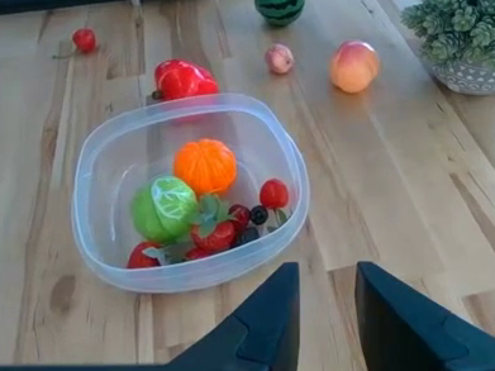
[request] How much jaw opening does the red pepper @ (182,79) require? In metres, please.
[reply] About 0.053 metres.
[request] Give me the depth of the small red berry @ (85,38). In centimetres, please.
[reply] About 48.7 centimetres.
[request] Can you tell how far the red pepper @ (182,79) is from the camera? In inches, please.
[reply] About 15.3 inches.
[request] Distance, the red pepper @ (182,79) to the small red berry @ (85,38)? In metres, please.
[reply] About 0.192 metres.
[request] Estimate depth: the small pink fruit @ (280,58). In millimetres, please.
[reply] About 453 millimetres.
